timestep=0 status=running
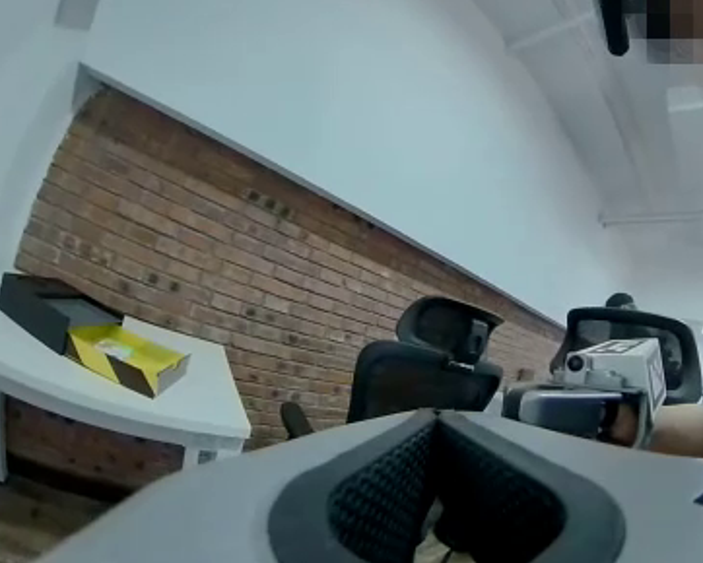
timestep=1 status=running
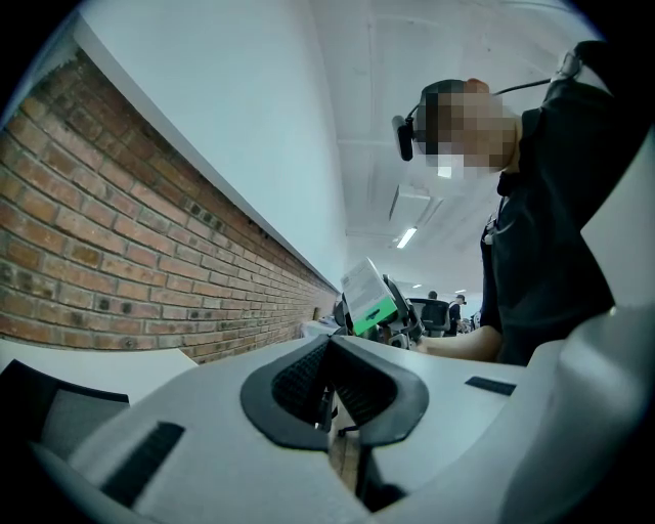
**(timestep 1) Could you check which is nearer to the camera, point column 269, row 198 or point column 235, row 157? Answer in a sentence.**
That's point column 235, row 157.

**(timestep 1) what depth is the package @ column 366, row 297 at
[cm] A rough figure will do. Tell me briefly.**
Looks like 24cm.

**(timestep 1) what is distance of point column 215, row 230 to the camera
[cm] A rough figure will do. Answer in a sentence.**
Point column 215, row 230 sits about 61cm away.

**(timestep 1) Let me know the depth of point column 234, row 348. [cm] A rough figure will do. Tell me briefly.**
Roughly 78cm.

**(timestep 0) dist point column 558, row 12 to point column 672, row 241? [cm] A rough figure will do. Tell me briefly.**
approx 342cm

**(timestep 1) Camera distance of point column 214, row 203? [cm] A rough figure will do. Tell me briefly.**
About 58cm.

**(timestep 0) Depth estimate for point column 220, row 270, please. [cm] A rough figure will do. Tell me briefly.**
Estimated at 112cm.

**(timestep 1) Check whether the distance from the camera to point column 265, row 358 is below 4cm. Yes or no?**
no

